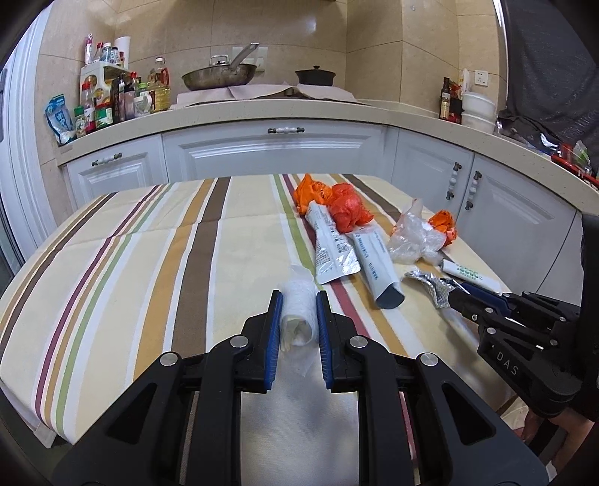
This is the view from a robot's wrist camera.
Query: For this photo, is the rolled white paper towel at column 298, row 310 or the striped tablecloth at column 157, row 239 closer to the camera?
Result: rolled white paper towel
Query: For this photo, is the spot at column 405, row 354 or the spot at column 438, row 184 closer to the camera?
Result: spot at column 405, row 354
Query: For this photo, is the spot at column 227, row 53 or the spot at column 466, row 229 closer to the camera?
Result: spot at column 466, row 229
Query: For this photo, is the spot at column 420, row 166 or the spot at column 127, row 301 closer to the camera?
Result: spot at column 127, row 301
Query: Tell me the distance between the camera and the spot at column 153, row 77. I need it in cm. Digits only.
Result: 62.9
